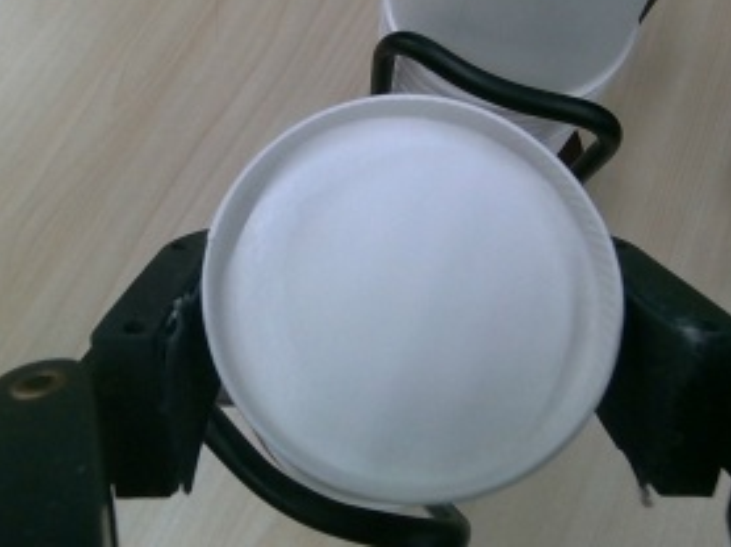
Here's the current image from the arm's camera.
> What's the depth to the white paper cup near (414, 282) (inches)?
3.1
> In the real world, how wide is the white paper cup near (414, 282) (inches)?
2.2
